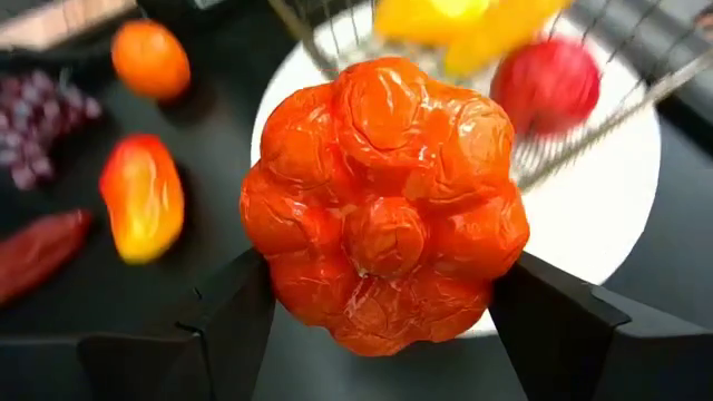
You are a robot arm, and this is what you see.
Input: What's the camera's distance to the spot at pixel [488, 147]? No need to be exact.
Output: About 8 centimetres
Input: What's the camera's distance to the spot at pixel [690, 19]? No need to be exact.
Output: About 34 centimetres
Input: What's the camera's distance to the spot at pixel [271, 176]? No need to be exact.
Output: About 8 centimetres
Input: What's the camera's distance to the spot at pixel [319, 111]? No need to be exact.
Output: About 8 centimetres
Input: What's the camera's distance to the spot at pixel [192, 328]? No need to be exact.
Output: About 6 centimetres
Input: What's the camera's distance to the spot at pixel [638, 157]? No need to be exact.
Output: About 30 centimetres
